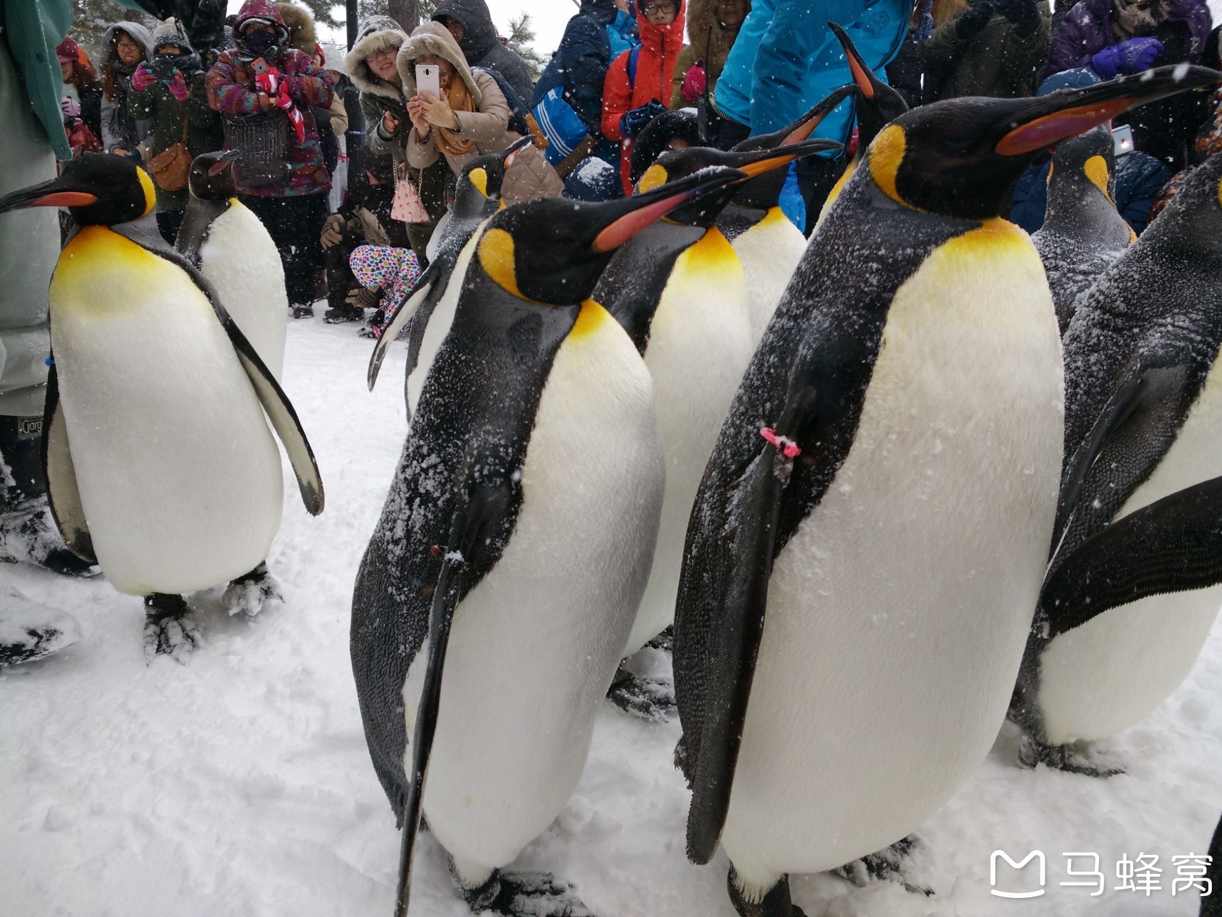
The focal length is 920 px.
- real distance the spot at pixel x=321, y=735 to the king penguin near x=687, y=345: 30 in
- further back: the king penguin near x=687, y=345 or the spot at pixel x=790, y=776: the king penguin near x=687, y=345
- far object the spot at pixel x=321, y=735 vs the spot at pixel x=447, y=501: the spot at pixel x=321, y=735
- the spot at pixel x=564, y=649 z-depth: 38 in
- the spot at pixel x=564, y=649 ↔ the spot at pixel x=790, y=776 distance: 10 in
